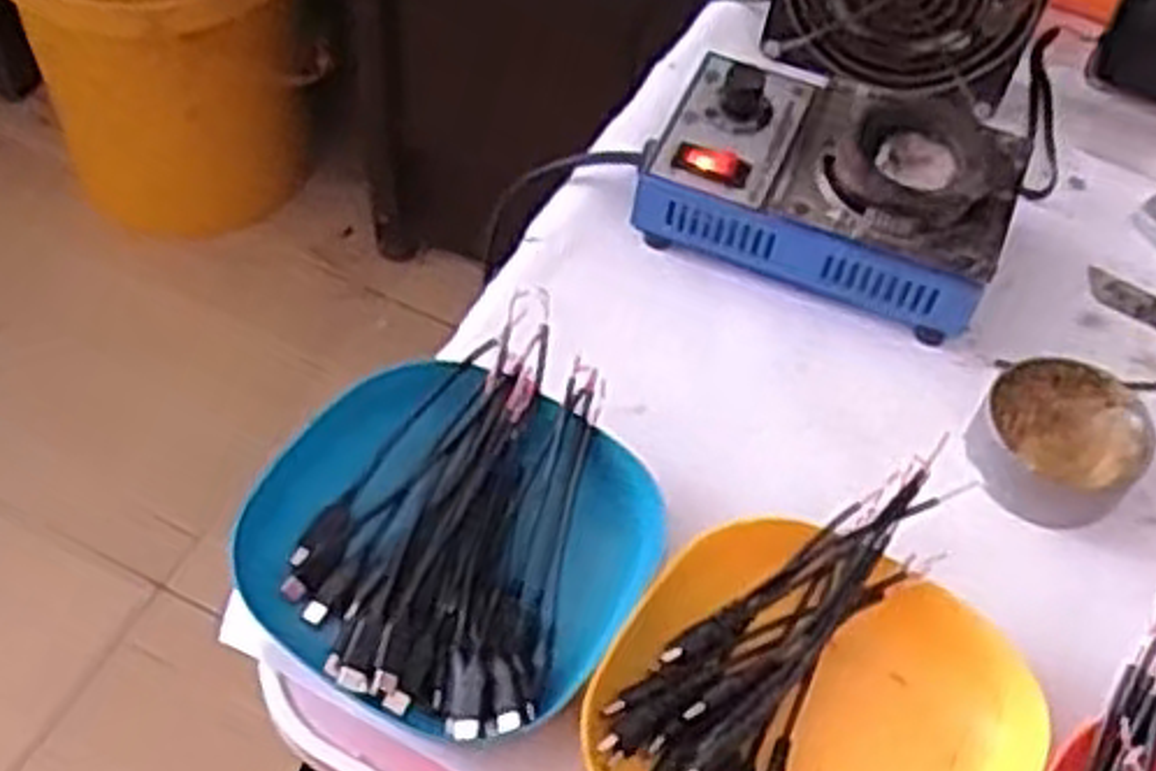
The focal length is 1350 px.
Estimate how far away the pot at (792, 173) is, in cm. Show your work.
Opposite edges: (643, 147), (993, 273)
Physical size ≈ 16.2 cm
Size in the image = √((993 - 643)² + (273 - 147)²) = 372 px
Distance = focal length × physical size / size in the image = 1350 × 16.2 / 372 = 58.8 cm
